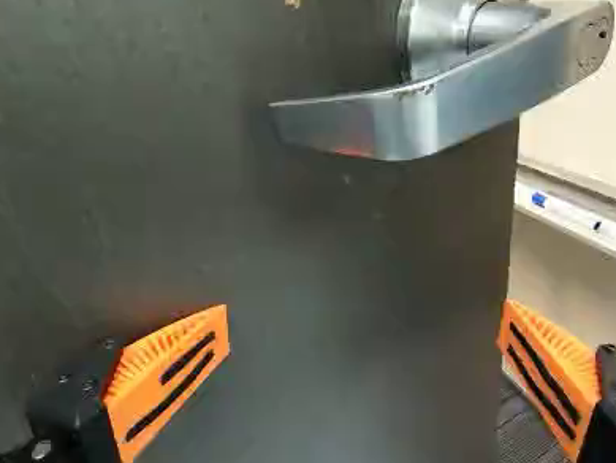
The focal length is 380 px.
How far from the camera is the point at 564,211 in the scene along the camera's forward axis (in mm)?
581

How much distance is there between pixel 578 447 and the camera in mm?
113

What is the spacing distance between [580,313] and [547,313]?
0.095 metres

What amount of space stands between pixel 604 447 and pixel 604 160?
0.596 metres

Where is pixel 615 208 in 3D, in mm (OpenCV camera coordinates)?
(491, -37, 551)

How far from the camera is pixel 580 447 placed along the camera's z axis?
0.367ft

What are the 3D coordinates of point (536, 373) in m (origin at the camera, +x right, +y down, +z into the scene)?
(0.090, 0.056, 0.141)

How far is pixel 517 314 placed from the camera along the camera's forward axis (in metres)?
0.160

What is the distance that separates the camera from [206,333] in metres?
0.170

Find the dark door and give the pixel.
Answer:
(146,65)

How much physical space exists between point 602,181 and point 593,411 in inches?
23.64

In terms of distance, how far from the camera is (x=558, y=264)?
823 millimetres

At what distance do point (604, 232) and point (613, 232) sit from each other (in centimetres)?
1.2

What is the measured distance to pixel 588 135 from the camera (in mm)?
540

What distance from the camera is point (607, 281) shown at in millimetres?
720
